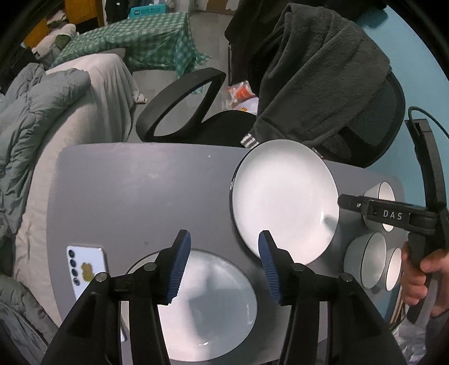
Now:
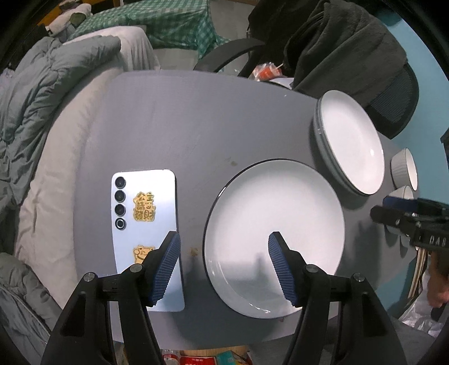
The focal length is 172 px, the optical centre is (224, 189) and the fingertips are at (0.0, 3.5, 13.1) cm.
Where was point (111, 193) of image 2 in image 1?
[67, 260]
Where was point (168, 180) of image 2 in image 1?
[100, 255]
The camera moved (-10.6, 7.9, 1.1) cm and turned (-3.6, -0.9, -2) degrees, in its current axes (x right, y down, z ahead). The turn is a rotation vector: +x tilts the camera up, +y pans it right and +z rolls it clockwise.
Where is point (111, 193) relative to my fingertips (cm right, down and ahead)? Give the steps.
Same point in image 1: (67, 260)
Lens distortion: too large to triangulate
Depth ≈ 15.2 cm
Right of the camera ≈ -11.8 cm
Down from the camera ≈ 0.4 cm
Offset = (right, down, depth) − fingertips = (-11.8, 0.4, 15.2) − (0.0, 3.5, 13.1) = (-11.8, -3.1, 2.1) cm
Between the fingers? no
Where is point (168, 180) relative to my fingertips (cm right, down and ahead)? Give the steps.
Same point in image 1: (100, 255)
Lens distortion: too large to triangulate
Depth ≈ 16.4 cm
Right of the camera ≈ -5.5 cm
Down from the camera ≈ -0.9 cm
Offset = (right, down, depth) − fingertips = (-5.5, -0.9, 16.4) − (0.0, 3.5, 13.1) = (-5.5, -4.4, 3.3) cm
Between the fingers? no
